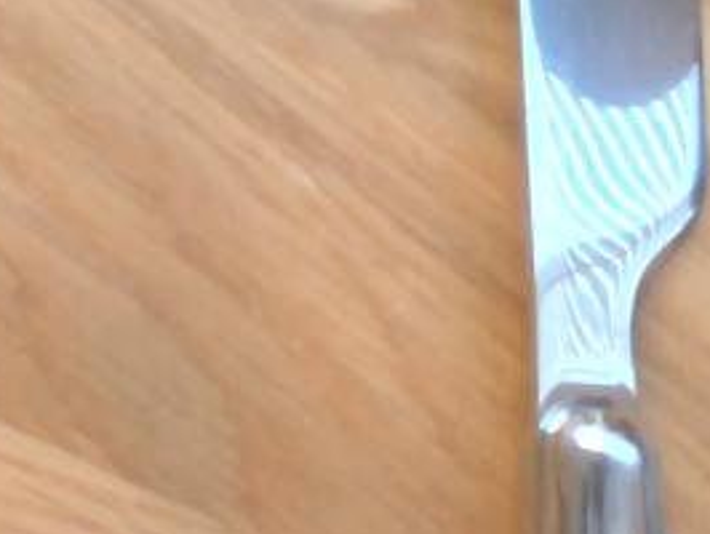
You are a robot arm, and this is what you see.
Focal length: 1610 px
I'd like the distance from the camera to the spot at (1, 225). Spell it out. Fifteen centimetres
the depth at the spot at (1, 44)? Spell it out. Fifteen centimetres
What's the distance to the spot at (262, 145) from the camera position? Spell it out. Fifteen centimetres
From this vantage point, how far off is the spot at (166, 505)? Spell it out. Fifteen centimetres
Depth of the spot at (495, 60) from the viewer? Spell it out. Sixteen centimetres
